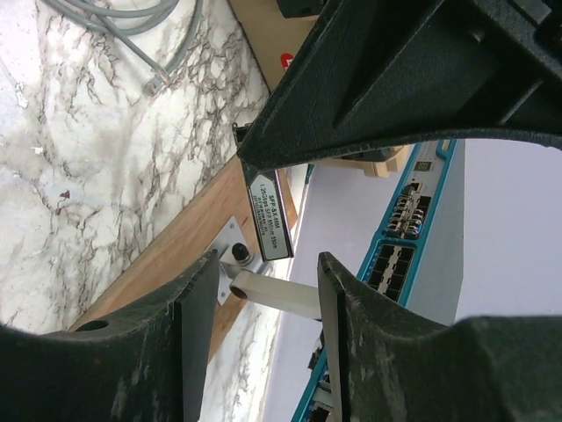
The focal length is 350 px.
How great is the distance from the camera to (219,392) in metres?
0.577

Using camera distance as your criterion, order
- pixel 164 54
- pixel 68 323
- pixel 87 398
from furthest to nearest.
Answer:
1. pixel 164 54
2. pixel 68 323
3. pixel 87 398

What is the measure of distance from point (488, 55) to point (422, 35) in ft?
0.070

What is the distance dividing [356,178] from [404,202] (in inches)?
17.95

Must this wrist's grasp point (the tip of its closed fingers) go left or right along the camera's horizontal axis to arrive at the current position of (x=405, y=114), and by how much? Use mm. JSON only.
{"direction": "right", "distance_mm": 46}

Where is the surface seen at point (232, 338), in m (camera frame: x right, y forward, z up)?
(-0.089, 0.591, -0.216)

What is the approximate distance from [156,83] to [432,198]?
32.1 centimetres

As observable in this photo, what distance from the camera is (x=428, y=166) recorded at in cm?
34.6

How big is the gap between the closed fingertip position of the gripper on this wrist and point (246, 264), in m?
0.345

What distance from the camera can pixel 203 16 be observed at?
0.449 metres

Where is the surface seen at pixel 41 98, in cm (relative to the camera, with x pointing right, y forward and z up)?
(-21.1, 29.6, 10.0)

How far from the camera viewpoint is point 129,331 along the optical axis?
6.9cm

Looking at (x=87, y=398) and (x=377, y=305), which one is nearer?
(x=87, y=398)

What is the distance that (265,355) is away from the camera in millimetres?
705

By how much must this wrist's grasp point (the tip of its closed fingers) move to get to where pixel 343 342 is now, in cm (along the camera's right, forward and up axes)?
(2.1, -6.3, -1.3)

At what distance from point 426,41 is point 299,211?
660 mm

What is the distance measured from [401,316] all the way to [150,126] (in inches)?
15.25

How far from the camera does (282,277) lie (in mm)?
731

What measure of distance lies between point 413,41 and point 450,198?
29.5 cm

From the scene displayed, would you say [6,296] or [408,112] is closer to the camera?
[408,112]

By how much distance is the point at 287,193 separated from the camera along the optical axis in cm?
67.5

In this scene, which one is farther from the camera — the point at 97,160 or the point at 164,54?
the point at 164,54

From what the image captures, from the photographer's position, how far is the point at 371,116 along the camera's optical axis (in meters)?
0.114

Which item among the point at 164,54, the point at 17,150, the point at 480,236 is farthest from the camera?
the point at 480,236

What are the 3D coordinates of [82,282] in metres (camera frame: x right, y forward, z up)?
(-0.204, 0.346, -0.070)

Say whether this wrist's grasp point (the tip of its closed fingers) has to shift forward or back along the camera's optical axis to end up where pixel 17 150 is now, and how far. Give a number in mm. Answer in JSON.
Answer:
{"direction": "forward", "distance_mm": 135}

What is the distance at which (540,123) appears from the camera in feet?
0.343
